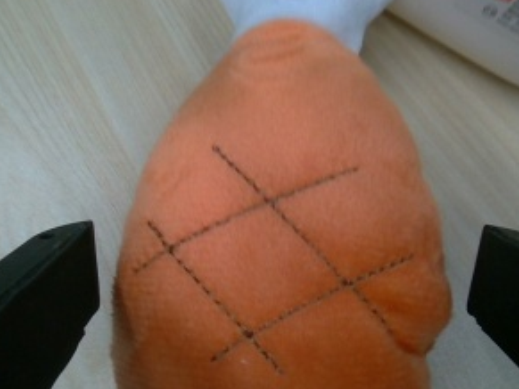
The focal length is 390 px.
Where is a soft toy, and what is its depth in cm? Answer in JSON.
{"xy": [282, 306], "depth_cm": 7.1}
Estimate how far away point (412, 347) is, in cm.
7.3
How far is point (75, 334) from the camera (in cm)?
8.0
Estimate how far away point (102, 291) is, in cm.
11.8
